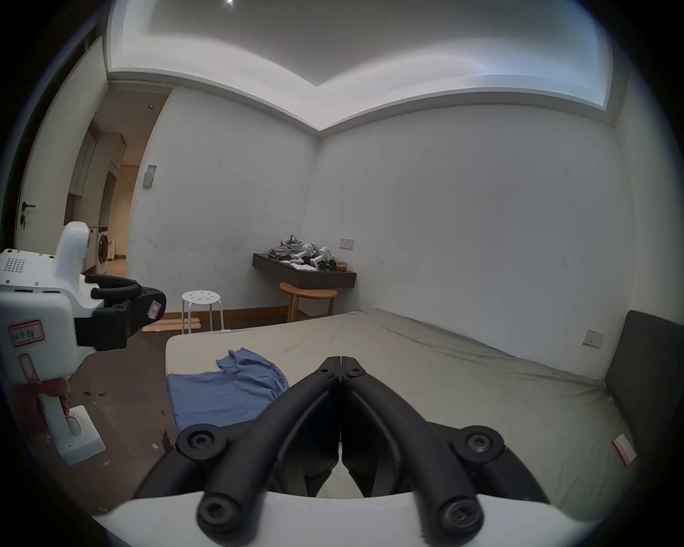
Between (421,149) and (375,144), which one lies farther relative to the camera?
(375,144)

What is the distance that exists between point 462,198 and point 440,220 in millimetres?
239

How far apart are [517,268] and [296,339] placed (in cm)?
137.5

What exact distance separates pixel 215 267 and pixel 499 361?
2.43m

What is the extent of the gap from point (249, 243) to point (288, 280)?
0.81 metres

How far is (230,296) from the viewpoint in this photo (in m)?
1.94

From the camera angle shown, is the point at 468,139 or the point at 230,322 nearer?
the point at 468,139

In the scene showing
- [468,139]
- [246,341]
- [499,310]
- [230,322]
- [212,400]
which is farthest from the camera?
[230,322]

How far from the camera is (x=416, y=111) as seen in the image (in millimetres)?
1396

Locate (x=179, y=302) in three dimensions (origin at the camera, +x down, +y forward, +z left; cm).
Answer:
(28.4, 154.2, 158.3)

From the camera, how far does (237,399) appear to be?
1.472 feet

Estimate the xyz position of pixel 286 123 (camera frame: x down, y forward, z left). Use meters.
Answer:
(-1.782, 1.901, 0.653)

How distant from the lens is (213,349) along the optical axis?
0.65 m

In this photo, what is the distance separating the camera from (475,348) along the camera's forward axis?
40.00 inches

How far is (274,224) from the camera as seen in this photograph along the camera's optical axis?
2.15 metres

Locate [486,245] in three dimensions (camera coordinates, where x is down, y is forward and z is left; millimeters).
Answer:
(-188, 1116, -958)

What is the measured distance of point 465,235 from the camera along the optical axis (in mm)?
1218

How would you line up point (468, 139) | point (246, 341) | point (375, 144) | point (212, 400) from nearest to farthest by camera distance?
point (212, 400)
point (246, 341)
point (468, 139)
point (375, 144)

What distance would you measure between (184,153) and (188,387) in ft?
6.41

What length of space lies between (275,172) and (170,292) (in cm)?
166.9

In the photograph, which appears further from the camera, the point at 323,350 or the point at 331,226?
the point at 331,226

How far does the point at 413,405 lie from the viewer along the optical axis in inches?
21.77

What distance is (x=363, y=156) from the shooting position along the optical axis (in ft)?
5.96
